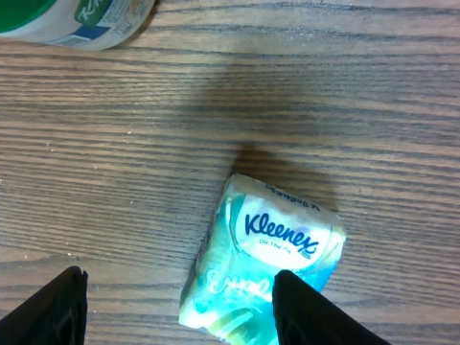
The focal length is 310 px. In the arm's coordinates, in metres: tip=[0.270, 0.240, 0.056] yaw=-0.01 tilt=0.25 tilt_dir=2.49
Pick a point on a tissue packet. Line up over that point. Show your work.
Tissue packet: pixel (274, 233)
Spot straight below the gripper: (206, 228)
Gap right in the picture ~ 0.028 m
Gap up in the picture ~ 0.003 m
Picture right, in the arm's axes = (cos(yaw), sin(yaw)) = (cos(-0.01), sin(-0.01)) = (1.000, -0.010)
Picture up, in the arm's axes = (-sin(yaw), cos(yaw)) = (0.010, 1.000)
Move = gap right * picture right + gap up * picture up = 0.028 * (1.000, -0.010) + 0.003 * (0.010, 1.000) = (0.028, 0.003) m
New position = tip + move = (0.270, 0.240) + (0.028, 0.003) = (0.298, 0.243) m
Length of the move = sqrt(0.028**2 + 0.003**2) = 0.028 m
Lined up to begin with (within 0.02 m)? 0.028 >= 0.02, so no
